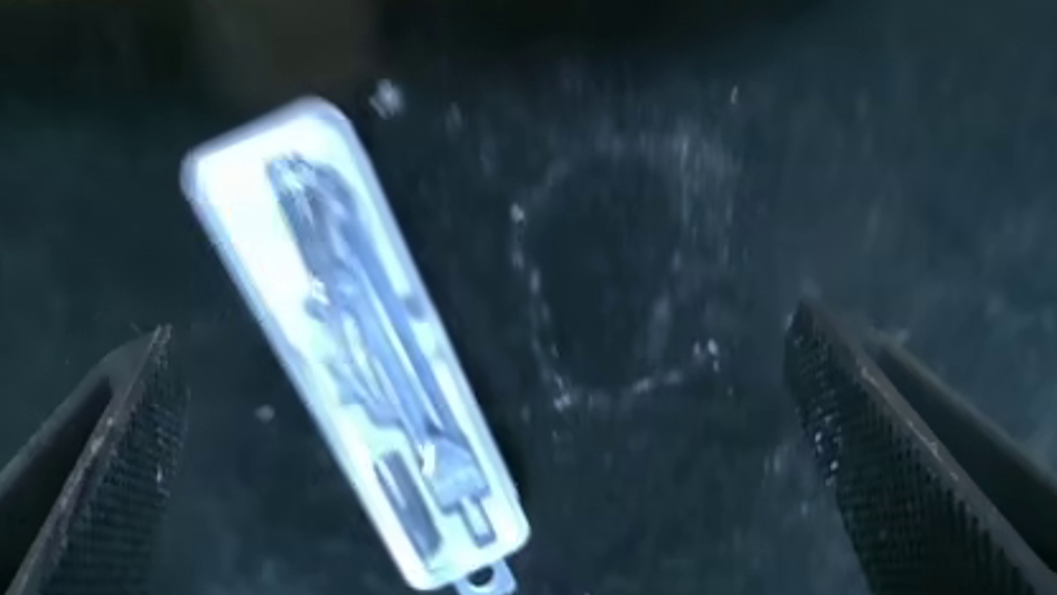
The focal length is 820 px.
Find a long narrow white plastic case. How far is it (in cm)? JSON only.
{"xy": [285, 191], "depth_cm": 17.1}
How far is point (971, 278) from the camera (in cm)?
23.3
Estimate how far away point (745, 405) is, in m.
0.234
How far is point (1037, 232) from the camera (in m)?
0.232
